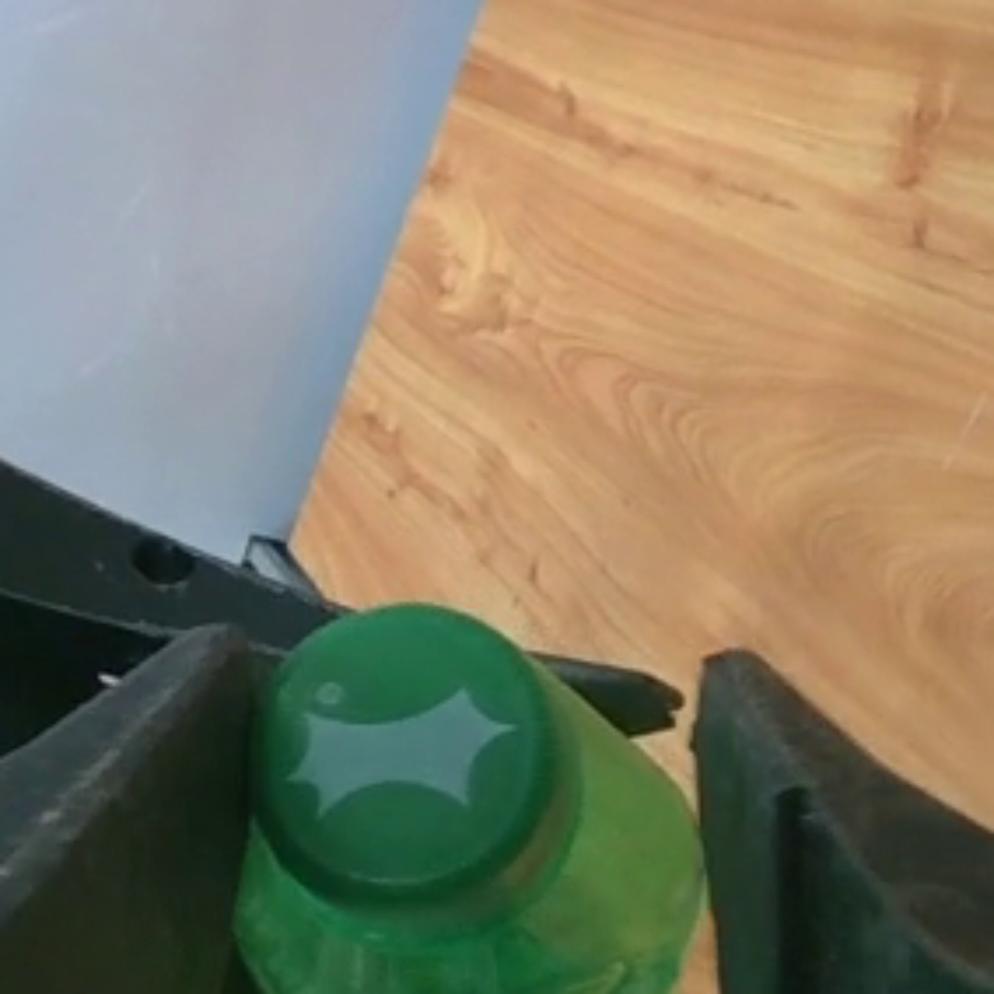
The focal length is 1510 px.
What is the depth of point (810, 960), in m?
0.082
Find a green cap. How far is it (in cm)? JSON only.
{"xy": [418, 785], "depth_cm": 13.6}
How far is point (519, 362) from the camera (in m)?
0.623
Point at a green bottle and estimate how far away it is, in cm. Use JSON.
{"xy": [467, 901], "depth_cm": 13.6}
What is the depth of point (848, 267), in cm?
46.9
